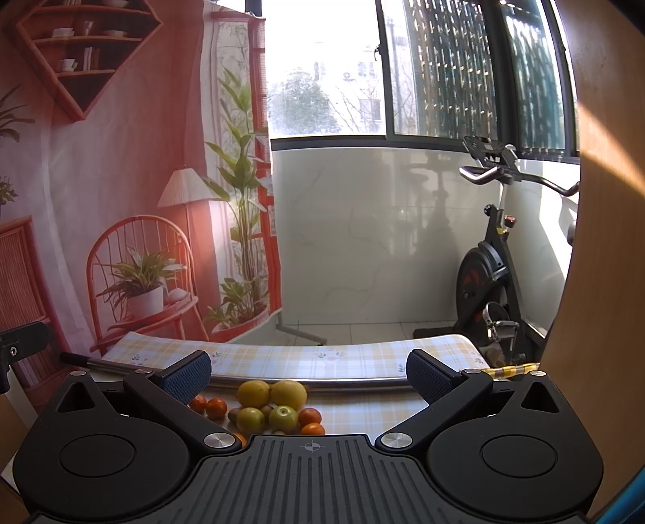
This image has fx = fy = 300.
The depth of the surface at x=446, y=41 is 125 cm.
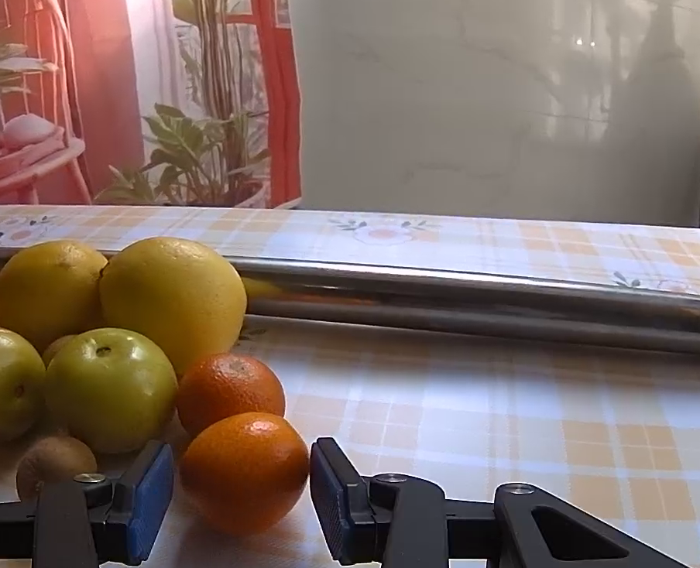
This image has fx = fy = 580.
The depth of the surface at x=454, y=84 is 125 cm.
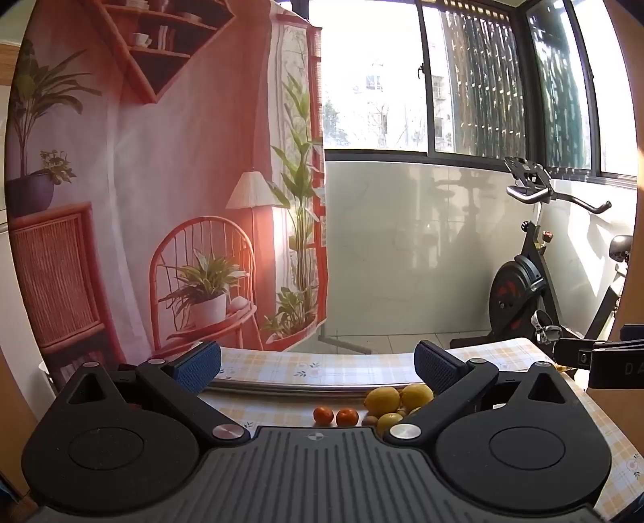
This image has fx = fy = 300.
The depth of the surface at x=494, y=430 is 5 cm.
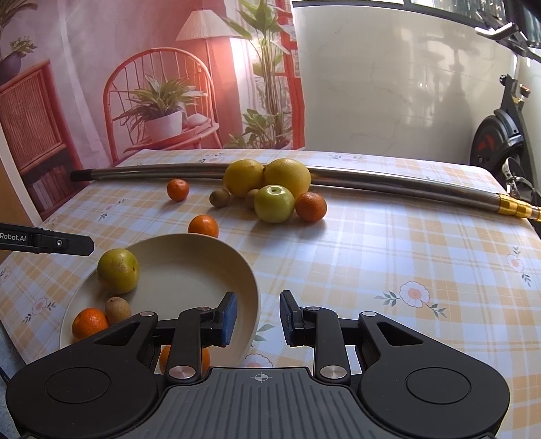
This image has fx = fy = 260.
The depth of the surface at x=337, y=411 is 4 cm.
